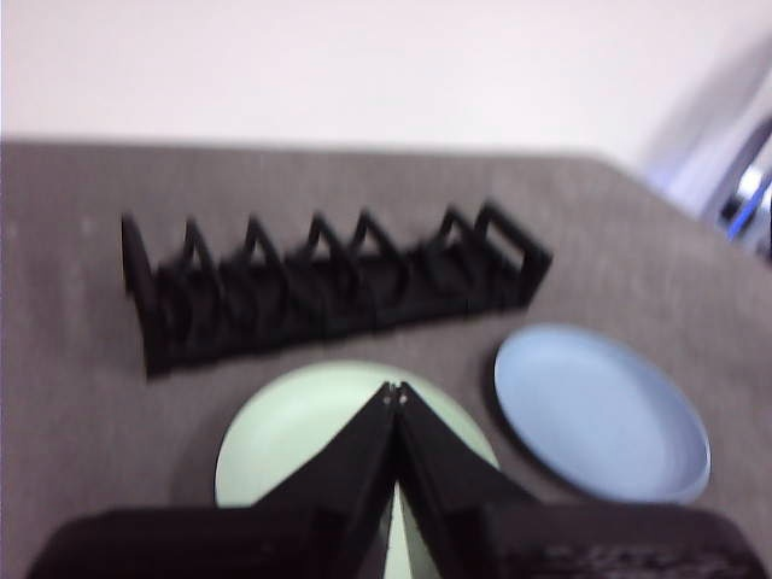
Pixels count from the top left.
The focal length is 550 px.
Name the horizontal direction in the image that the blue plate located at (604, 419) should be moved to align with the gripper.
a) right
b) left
b
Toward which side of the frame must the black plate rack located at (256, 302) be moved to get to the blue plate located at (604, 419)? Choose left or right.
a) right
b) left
a
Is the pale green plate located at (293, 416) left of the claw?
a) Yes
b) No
a
